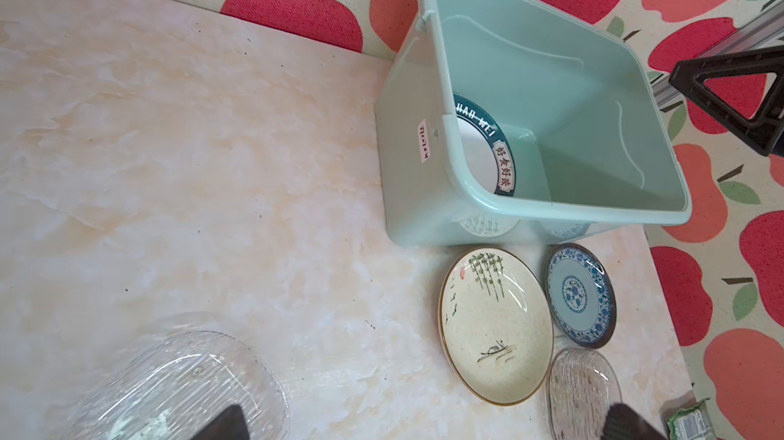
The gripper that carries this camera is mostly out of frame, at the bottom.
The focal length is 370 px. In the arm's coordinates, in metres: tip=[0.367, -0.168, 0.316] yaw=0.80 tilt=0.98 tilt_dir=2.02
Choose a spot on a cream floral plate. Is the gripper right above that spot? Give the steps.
Cream floral plate: pixel (495, 317)
Going straight down, the gripper lands at: (271, 402)
Offset right in the image ≈ 0.263 m
Offset up in the image ≈ 0.090 m
Image right, in the arm's axes = (cos(yaw), sin(yaw)) = (cos(0.80), sin(0.80)) = (0.697, 0.717)
Image up, in the arm's axes = (-sin(yaw), cos(yaw)) = (-0.717, 0.697)
Move = offset right × image right + offset up × image up = 0.263 × (0.697, 0.717) + 0.090 × (-0.717, 0.697) = (0.119, 0.251) m
Target = tip + move = (0.367, -0.168) + (0.119, 0.251) = (0.486, 0.083) m
Distance to move = √(0.119² + 0.251²) = 0.278 m
Lined up (within 0.02 m)? 0.278 ≥ 0.02, so no
